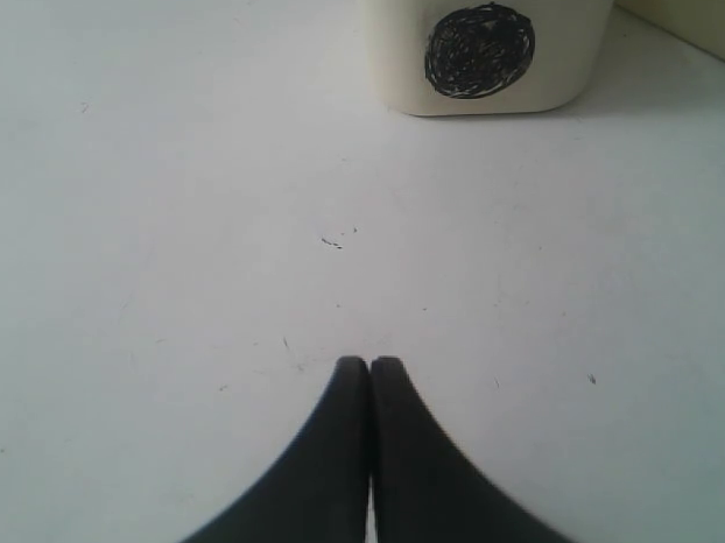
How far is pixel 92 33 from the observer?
527 millimetres

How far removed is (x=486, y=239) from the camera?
12.21 inches

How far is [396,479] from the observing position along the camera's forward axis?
0.075m

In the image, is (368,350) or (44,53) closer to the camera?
(368,350)

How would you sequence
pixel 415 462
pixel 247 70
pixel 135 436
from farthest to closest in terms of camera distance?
pixel 247 70 > pixel 135 436 > pixel 415 462

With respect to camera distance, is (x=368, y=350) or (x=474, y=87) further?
(x=474, y=87)

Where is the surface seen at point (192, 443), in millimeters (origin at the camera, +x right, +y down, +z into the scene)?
(-69, 70, 240)

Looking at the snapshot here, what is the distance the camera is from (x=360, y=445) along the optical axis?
85 millimetres

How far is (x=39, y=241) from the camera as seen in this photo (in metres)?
0.331

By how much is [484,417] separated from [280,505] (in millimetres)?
183

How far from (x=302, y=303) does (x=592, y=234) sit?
0.159 metres

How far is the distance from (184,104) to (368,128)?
146 millimetres

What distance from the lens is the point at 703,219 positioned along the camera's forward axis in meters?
0.311

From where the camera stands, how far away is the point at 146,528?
0.716 ft

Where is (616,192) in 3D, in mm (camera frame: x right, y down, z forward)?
(145, -45, 330)

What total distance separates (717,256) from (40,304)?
1.129ft

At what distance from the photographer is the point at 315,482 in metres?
0.074

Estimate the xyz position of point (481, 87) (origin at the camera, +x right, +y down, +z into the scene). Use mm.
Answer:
(77, -118, 366)

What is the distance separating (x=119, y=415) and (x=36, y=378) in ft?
0.161

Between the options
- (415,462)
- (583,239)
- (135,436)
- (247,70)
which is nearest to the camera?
(415,462)

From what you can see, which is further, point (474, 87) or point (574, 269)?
point (474, 87)

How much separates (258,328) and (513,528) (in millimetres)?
224

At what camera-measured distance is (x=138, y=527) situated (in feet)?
0.718
